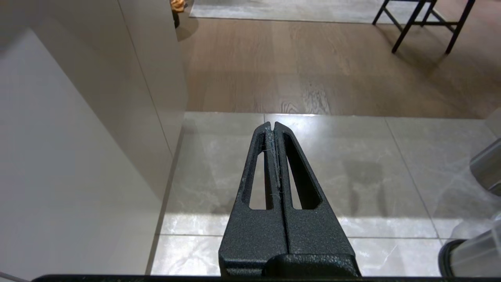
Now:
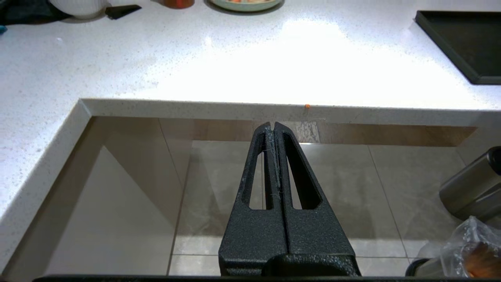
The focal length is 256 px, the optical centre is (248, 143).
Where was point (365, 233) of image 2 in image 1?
[387, 211]
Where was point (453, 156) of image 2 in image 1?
[481, 128]
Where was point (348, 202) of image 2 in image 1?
[365, 176]
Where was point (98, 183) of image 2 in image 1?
[16, 80]
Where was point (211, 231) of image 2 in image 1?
[206, 208]
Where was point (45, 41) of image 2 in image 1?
out of view
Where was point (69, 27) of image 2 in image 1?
out of view
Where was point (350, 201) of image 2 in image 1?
[368, 176]
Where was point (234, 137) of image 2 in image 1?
[233, 108]
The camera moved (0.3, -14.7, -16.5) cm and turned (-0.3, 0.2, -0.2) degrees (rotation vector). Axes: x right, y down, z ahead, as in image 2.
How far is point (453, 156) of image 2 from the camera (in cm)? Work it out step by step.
Match in image 1: (481, 128)
Lens distortion: small
Corrected for the turn = (481, 128) rotated by (0.3, -0.2, 0.2) degrees = (479, 128)
Shift in y = 128 − 156 = -28 px
Pixels from centre = 128 − 143 = -15 px
Depth = (focal length × move down − pixels from centre × move ahead) / shift = (256 × (-14.7) − (-15) × (-16.5)) / (-28) = (-3763.2 − 247.5) / (-28) = -4010.7 / (-28) = 143.2 cm
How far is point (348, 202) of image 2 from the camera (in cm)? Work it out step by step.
Match in image 1: (365, 176)
Lens distortion: small
Corrected for the turn = (365, 176) rotated by (0.3, -0.2, 0.2) degrees = (364, 175)
Shift in y = 175 − 202 = -27 px
Pixels from centre = 175 − 143 = 32 px
Depth = (focal length × move down − pixels from centre × move ahead) / shift = (256 × (-14.7) − 32 × (-16.5)) / (-27) = (-3763.2 − (-528)) / (-27) = -3235.2 / (-27) = 119.8 cm
